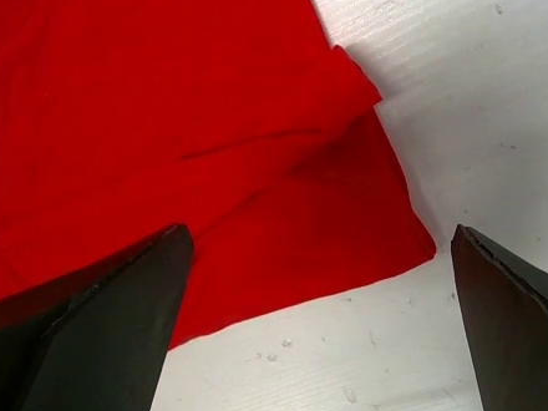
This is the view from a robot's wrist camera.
Is the cloth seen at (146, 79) on the left or right of the gripper as seen in the photo? -> left
What distance is the cloth from the camera at? -> about 0.223 m
